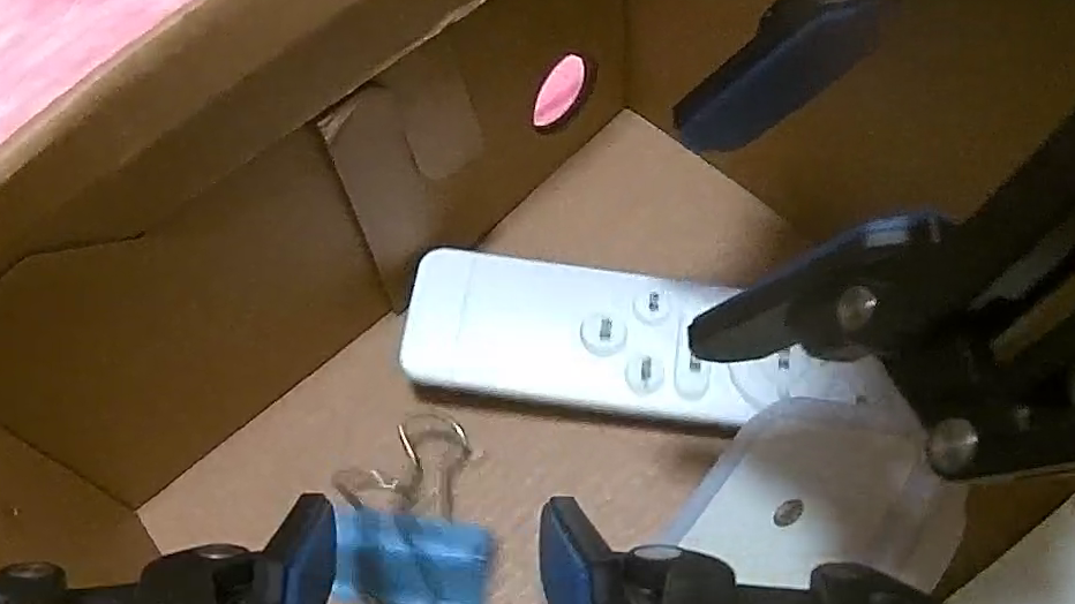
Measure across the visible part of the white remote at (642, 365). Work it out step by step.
Actual size ≈ 3.9 cm
Opposite edges: (634, 420), (655, 277)
Size in the image = √((655 − 634)² + (420 − 277)²) = 145 px
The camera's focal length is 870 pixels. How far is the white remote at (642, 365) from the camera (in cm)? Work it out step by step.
Distance from the camera = focal length × actual size ÷ size in the image = 870 × 3.9 ÷ 145 = 23.4 cm
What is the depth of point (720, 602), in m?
0.09
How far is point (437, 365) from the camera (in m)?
0.23
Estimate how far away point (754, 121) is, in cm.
16.5
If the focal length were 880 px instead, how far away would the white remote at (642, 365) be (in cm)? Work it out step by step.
Distance from the camera = focal length × actual size ÷ size in the image = 880 × 3.9 ÷ 145 = 23.7 cm
